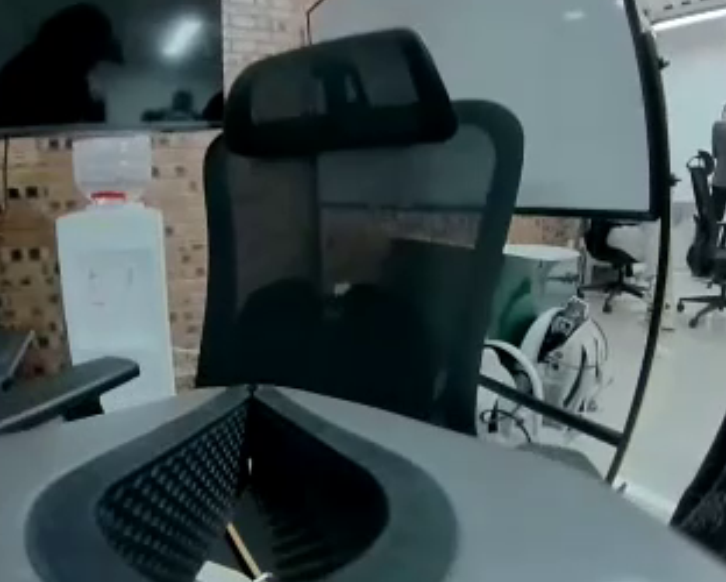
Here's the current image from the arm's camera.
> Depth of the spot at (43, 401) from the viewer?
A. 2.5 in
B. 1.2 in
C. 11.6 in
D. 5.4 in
C
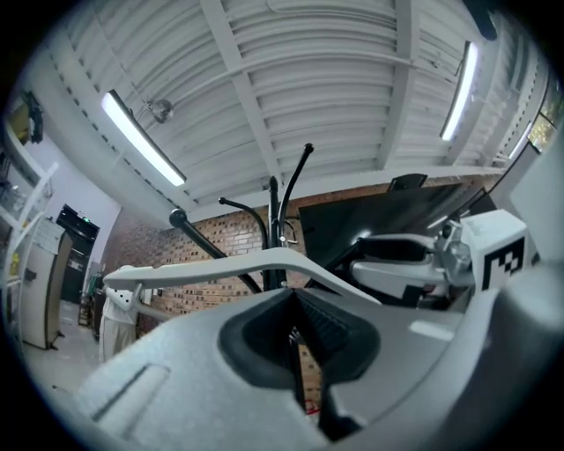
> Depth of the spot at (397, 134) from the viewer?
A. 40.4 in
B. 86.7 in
A
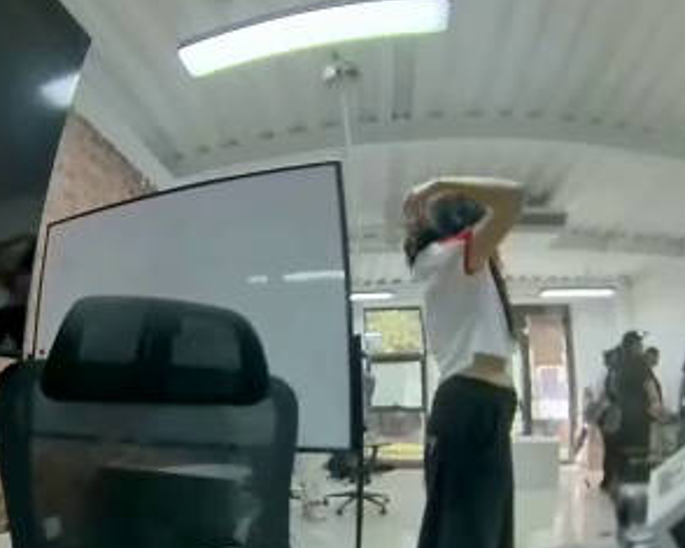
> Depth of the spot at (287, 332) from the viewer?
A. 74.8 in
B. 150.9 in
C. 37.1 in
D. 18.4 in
C
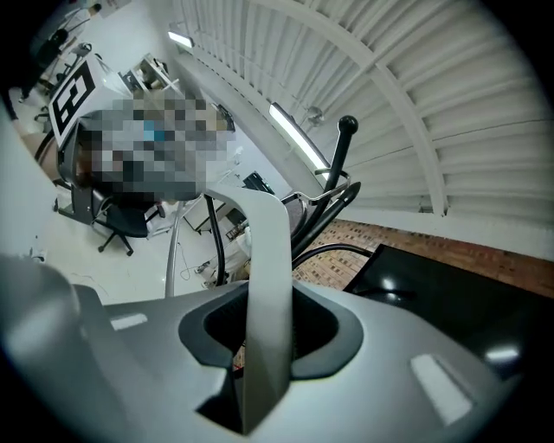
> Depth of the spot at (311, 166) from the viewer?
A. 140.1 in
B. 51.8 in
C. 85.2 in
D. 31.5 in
C
